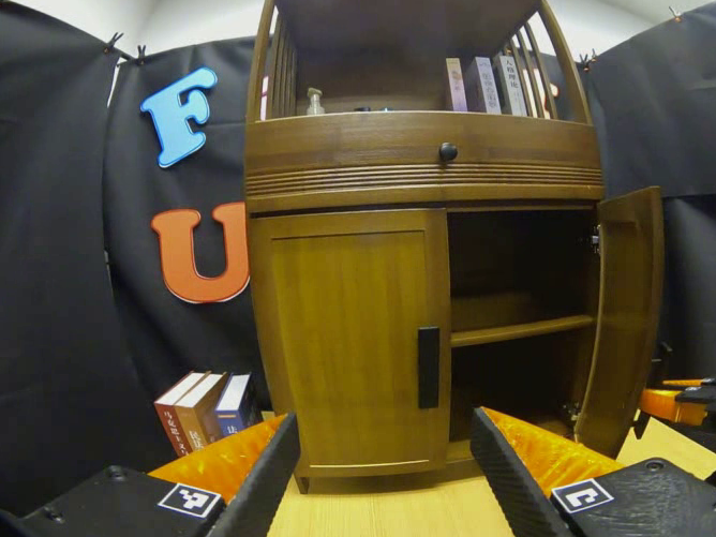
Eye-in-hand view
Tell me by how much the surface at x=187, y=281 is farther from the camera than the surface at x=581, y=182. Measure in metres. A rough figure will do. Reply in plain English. That's about 0.44 m.
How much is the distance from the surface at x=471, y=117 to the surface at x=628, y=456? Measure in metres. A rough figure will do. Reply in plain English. It comes to 0.82 m.
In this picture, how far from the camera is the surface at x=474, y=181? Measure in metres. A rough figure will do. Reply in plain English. Approximately 0.43 m.
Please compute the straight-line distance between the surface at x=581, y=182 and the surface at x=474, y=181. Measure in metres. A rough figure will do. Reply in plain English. I get 0.18 m.
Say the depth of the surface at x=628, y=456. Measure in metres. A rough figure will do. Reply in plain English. The surface at x=628, y=456 sits about 0.45 m away.
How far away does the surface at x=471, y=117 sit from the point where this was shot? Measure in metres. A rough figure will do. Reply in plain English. It's about 0.42 m away.
